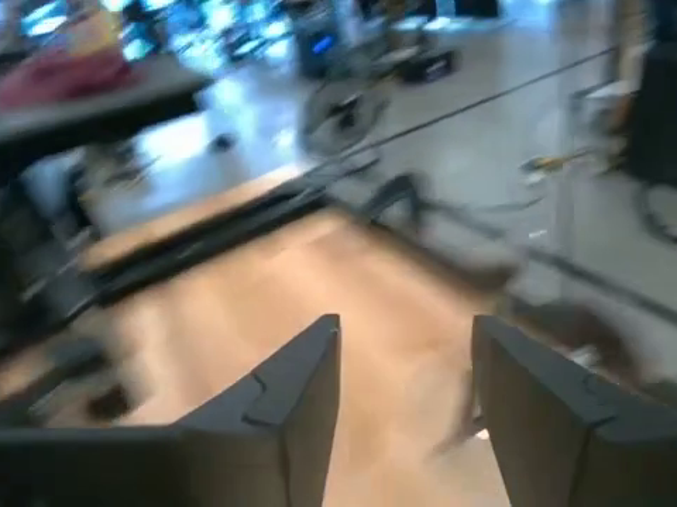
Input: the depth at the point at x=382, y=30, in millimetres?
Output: 4400
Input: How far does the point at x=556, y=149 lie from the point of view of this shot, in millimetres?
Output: 2430
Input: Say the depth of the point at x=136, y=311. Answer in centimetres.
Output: 49.6
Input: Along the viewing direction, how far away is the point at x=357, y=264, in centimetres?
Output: 49.1
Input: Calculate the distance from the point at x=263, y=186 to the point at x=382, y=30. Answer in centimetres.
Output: 429.1
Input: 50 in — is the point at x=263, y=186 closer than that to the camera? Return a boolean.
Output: true
